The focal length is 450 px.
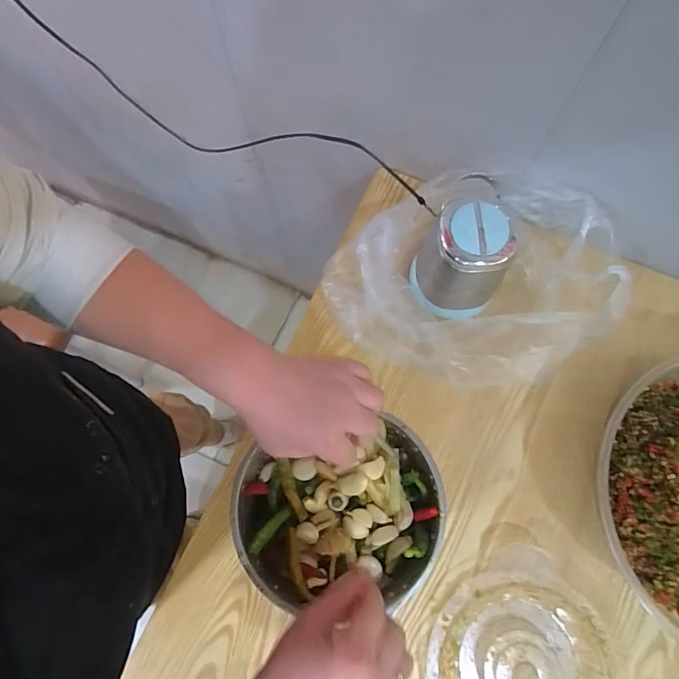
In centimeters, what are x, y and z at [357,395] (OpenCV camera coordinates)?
(1.5, 4.5, 36.6)

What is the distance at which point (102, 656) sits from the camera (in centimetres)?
25.3

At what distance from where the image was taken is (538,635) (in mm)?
479

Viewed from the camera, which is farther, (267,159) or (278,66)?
(267,159)

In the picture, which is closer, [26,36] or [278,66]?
[278,66]

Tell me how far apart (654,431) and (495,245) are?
0.24 meters

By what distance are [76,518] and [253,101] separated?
587 mm

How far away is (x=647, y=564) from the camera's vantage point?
17.39 inches

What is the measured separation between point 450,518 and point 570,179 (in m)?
0.42

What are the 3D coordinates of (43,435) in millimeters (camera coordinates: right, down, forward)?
(-154, 50, 235)

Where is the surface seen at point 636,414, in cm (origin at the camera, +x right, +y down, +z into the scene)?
(30.9, 7.9, 47.1)

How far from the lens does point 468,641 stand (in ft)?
1.59

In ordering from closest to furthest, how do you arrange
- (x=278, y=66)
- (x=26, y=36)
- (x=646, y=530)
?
1. (x=646, y=530)
2. (x=278, y=66)
3. (x=26, y=36)

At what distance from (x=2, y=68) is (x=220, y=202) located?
46.3cm

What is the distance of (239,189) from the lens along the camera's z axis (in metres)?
0.94

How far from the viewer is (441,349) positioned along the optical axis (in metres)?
0.51

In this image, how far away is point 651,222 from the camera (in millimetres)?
532

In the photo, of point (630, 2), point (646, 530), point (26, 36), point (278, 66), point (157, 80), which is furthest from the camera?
point (26, 36)

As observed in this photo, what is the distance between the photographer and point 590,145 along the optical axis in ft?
1.61

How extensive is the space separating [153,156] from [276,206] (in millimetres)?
300

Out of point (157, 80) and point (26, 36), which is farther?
point (26, 36)

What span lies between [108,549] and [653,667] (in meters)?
0.57

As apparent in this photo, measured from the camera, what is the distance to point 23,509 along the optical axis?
0.21m
